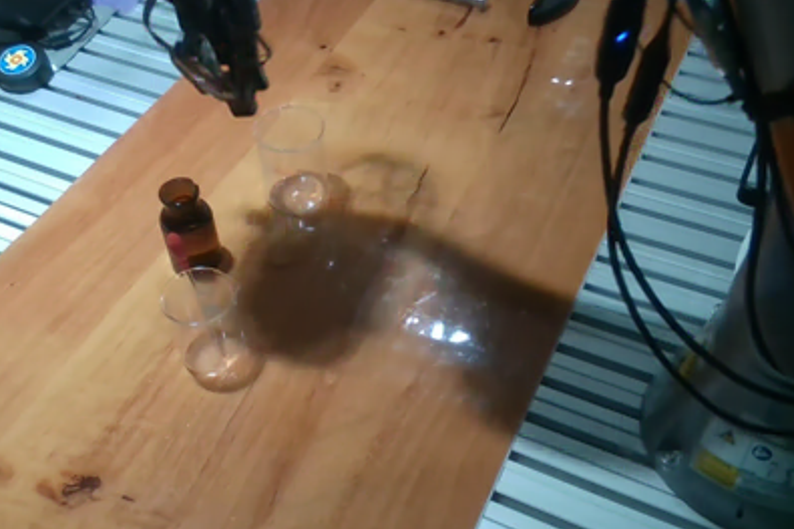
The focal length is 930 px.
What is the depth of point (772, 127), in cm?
50.3
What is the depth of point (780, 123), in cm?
49.6
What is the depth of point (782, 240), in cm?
54.0
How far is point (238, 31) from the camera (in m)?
0.802
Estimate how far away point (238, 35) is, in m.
0.822
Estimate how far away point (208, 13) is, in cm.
74.5
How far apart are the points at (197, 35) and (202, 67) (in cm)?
2.8
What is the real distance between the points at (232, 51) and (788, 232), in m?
0.458
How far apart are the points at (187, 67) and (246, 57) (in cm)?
9.7
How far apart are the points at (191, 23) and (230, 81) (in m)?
0.063
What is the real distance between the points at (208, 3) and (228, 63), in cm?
5.2
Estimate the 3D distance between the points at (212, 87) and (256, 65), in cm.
7.4
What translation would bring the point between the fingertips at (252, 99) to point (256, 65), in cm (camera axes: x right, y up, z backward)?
0.4, 2.9, 0.7
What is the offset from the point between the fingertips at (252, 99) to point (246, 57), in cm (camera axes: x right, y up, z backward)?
-0.4, 3.6, 1.1
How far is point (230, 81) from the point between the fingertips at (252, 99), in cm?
5.6
